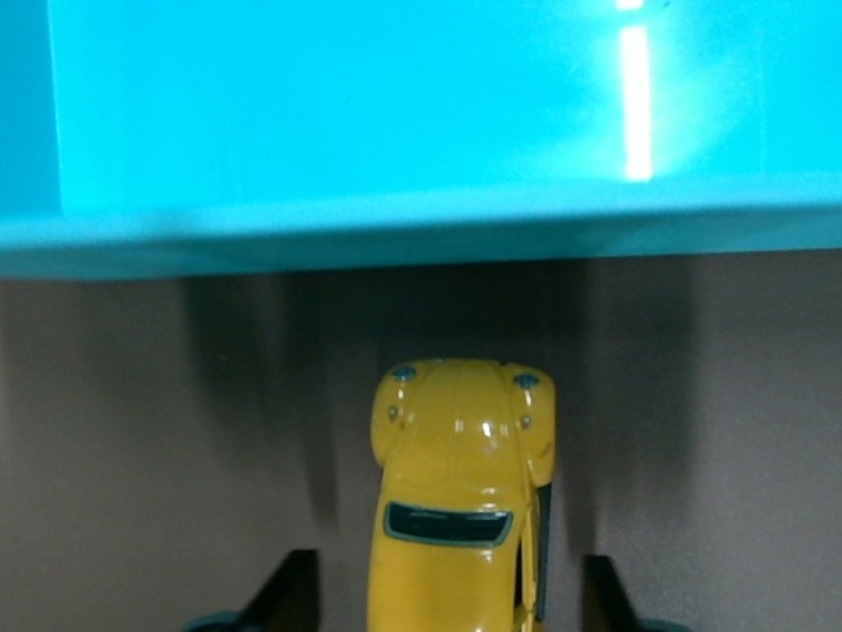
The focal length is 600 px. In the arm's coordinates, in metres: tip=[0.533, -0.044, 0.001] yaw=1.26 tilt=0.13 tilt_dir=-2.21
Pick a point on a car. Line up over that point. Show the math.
Car: pixel (457, 539)
Where the gripper would land: (450, 599)
Offset right in the picture ≈ 0.007 m
Offset up in the picture ≈ 0.024 m
Picture right, in the arm's axes = (cos(yaw), sin(yaw)) = (cos(1.26), sin(1.26)) = (0.306, 0.952)
Picture up, in the arm's axes = (-sin(yaw), cos(yaw)) = (-0.952, 0.306)
Move = offset right × picture right + offset up × picture up = 0.007 × (0.306, 0.952) + 0.024 × (-0.952, 0.306) = (-0.021, 0.014) m
Target = tip + move = (0.533, -0.044) + (-0.021, 0.014) = (0.512, -0.030) m
Distance to move = √((-0.021)² + 0.014²) = 0.025 m
Lined up already (within 0.02 m)? 0.025 ≥ 0.02, so no
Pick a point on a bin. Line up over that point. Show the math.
Bin: pixel (453, 138)
Where the gripper would land: (450, 599)
Offset right in the picture ≈ 0.003 m
Offset up in the picture ≈ 0.127 m
Picture right, in the arm's axes = (cos(yaw), sin(yaw)) = (cos(1.26), sin(1.26)) = (0.306, 0.952)
Picture up, in the arm's axes = (-sin(yaw), cos(yaw)) = (-0.952, 0.306)
Move = offset right × picture right + offset up × picture up = 0.003 × (0.306, 0.952) + 0.127 × (-0.952, 0.306) = (-0.120, 0.042) m
Target = tip + move = (0.533, -0.044) + (-0.120, 0.042) = (0.413, -0.002) m
Distance to move = √((-0.120)² + 0.042²) = 0.127 m
Lined up already (within 0.02 m)? 0.127 ≥ 0.02, so no
